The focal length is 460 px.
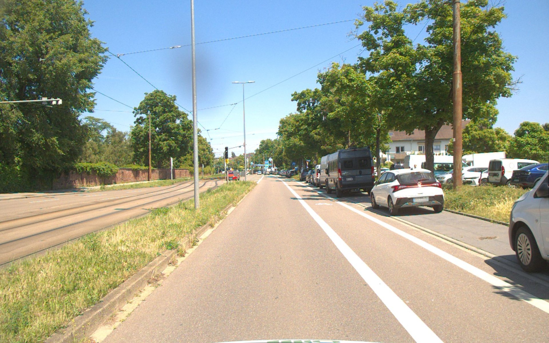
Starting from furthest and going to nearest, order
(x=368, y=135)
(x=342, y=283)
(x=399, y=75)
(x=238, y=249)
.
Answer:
(x=368, y=135)
(x=399, y=75)
(x=238, y=249)
(x=342, y=283)

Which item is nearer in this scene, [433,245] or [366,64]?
[433,245]

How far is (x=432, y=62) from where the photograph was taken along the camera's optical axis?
18706mm

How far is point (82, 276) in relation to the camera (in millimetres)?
5621

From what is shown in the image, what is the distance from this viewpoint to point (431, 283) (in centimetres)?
642

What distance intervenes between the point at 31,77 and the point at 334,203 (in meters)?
24.3

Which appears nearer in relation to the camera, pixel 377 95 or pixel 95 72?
pixel 377 95

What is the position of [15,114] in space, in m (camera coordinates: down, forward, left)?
(-3.65, 32.75, 18.68)

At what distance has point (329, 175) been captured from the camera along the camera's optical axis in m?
29.0

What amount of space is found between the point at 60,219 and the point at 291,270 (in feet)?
41.4

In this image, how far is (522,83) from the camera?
1877 centimetres

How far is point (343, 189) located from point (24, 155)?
85.3 feet

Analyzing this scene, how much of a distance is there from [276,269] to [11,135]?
105 feet

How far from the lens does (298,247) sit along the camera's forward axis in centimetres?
947

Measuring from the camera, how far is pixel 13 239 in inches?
463

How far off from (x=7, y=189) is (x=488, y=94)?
33.6m

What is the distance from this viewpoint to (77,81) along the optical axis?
122ft

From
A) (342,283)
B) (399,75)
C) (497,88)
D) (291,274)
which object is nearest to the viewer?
(342,283)

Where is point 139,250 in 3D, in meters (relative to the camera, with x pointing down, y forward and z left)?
(1.30, 7.73, 2.34)

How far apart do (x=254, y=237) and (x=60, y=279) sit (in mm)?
5475

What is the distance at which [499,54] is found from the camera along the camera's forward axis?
686 inches

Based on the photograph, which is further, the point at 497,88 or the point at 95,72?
the point at 95,72

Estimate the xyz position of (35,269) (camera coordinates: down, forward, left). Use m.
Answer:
(1.41, 6.75, 3.56)
